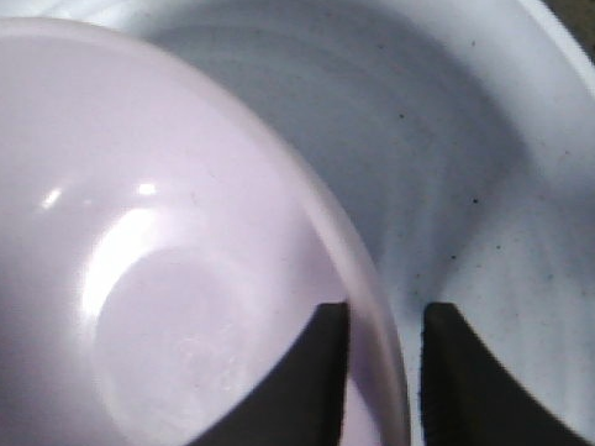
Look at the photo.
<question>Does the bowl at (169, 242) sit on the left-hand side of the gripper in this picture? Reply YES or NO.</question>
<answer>YES</answer>
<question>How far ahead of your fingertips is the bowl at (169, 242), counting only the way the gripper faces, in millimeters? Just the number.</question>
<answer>32</answer>
